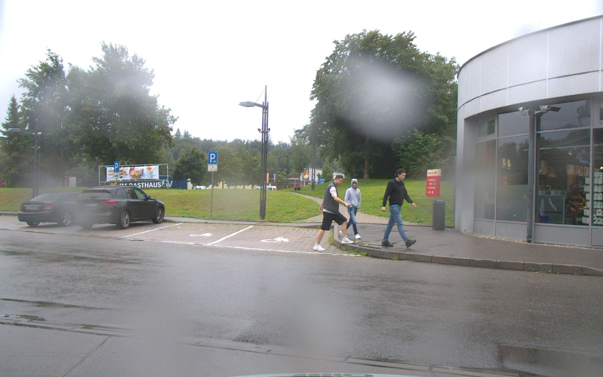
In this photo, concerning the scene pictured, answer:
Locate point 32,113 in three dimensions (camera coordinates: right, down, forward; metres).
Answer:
(-28.05, -7.00, 51.89)

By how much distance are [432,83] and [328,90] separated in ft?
29.1

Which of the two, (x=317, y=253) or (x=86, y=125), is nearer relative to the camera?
(x=317, y=253)

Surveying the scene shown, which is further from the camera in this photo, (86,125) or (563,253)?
(86,125)

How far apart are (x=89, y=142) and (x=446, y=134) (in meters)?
37.0

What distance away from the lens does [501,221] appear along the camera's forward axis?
49.9 feet

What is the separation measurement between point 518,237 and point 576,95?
4.03 m

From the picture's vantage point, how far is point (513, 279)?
8778mm

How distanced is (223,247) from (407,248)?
5067mm

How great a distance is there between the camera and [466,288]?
7980 mm

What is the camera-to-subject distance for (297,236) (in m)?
16.7

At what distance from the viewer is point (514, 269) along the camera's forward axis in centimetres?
990

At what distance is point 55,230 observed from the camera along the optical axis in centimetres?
2022

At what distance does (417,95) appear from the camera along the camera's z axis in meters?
40.8

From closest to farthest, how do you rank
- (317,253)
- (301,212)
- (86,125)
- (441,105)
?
(317,253), (301,212), (441,105), (86,125)

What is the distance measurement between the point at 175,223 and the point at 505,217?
14.0m

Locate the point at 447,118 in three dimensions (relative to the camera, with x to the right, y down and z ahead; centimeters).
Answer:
(1146, -515, 4110)

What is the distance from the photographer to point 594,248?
41.3ft

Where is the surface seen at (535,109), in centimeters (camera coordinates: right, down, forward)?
(624, -197, 1386)

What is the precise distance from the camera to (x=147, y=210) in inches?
848

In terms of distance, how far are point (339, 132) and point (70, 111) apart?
31607 mm

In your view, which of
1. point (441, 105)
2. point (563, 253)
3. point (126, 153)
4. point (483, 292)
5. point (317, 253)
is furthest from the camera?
point (126, 153)

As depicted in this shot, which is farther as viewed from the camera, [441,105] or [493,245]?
[441,105]
